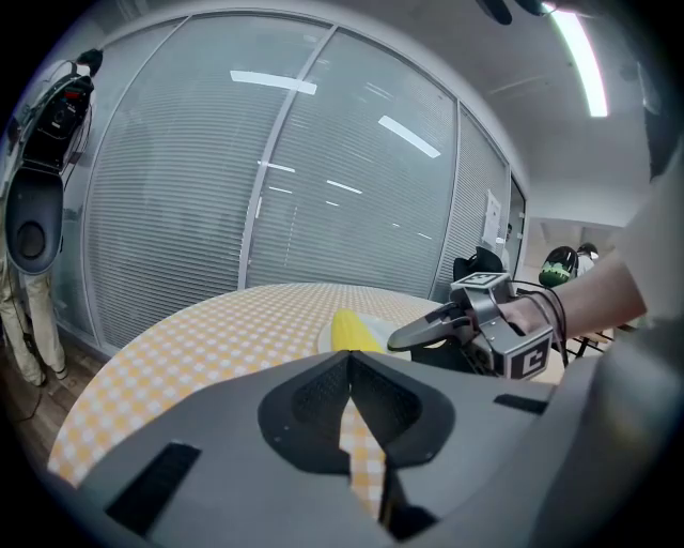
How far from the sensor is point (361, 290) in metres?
0.634

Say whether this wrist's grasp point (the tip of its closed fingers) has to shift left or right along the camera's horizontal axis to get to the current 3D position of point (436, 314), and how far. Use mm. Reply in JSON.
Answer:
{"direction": "right", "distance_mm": 105}

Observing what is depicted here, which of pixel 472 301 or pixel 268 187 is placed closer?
pixel 472 301

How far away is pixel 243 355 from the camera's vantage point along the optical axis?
16.4 cm

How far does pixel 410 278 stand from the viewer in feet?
3.053

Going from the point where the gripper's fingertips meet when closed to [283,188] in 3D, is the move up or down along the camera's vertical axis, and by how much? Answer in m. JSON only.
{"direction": "up", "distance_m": 0.406}

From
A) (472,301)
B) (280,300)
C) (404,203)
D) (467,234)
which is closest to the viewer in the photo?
(472,301)

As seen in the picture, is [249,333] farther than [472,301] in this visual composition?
Yes

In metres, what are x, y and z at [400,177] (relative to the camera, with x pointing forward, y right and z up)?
(0.769, 0.296, 0.517)

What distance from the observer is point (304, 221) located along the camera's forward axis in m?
0.665

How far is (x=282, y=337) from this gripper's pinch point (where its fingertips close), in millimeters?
160

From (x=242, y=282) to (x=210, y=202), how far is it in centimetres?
35.8

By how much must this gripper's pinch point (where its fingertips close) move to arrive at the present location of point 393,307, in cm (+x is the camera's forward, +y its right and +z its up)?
(38.8, 14.8, -5.7)

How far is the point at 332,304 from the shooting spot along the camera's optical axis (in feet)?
1.349

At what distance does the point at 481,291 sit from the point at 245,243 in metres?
0.732

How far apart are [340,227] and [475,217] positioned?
1146 millimetres

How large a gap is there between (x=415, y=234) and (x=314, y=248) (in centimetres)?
57.6

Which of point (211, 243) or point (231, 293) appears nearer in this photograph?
point (231, 293)

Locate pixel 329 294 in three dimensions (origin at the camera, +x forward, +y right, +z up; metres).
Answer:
(0.491, -0.047, -0.066)

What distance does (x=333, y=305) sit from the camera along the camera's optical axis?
40.7 centimetres

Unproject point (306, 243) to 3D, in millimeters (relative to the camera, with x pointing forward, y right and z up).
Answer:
(690, -170, 131)

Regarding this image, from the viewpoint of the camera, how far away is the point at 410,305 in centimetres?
56.1

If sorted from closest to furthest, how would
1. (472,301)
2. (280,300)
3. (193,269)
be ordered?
(472,301), (280,300), (193,269)

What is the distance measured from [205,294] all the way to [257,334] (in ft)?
1.971

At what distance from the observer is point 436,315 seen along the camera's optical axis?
7.03 inches

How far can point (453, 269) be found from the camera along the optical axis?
2.881ft

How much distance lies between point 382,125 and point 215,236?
3.187 feet
